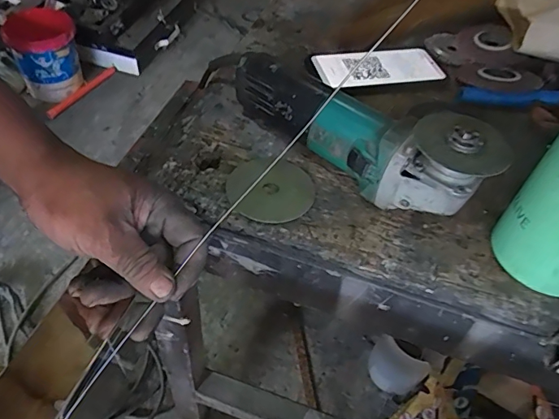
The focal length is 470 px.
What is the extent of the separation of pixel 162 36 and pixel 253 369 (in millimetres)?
1198

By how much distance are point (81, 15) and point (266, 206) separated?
4.667ft

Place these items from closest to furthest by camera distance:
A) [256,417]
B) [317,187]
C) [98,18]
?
[317,187]
[256,417]
[98,18]

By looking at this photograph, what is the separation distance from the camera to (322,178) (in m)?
0.458

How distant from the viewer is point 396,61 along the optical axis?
0.564 m

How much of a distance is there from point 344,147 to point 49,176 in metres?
0.245

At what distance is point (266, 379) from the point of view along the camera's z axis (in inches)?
41.09

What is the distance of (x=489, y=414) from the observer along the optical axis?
3.207 feet

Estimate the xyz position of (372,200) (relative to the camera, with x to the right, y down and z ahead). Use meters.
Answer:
(0.083, -0.008, 0.422)

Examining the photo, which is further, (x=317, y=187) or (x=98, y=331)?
(x=317, y=187)

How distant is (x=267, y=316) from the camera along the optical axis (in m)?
1.134

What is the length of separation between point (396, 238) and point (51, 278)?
3.277ft

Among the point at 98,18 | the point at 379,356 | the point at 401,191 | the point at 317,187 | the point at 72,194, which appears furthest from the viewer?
the point at 98,18

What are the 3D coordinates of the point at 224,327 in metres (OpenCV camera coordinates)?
(-0.131, 0.282, 1.113)

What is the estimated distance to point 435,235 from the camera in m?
0.427

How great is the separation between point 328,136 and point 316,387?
765 mm

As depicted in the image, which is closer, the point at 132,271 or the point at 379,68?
the point at 132,271

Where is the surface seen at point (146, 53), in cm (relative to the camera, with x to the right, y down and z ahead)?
(-47.4, -55.5, 167.0)

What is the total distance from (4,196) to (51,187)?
1.131 m

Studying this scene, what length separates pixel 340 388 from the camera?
41.34 inches

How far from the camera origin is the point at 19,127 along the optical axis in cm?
29.3

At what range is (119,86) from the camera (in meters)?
1.626

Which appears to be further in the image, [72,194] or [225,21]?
[225,21]
